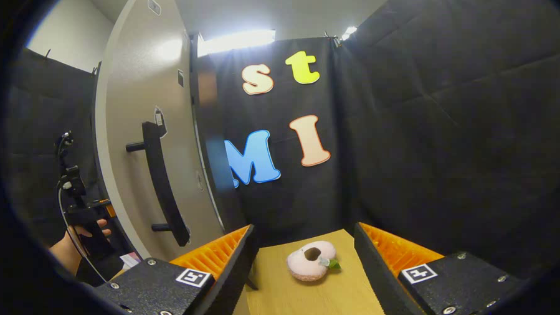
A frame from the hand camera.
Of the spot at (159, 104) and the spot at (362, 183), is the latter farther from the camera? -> yes
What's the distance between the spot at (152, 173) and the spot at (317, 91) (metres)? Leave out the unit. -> 1.102
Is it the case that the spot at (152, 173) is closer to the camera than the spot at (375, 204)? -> yes
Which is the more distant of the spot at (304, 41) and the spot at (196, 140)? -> spot at (304, 41)
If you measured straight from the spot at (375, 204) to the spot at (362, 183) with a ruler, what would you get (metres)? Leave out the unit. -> 0.151
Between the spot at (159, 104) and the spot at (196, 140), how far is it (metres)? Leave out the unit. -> 0.195
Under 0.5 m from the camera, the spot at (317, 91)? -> no
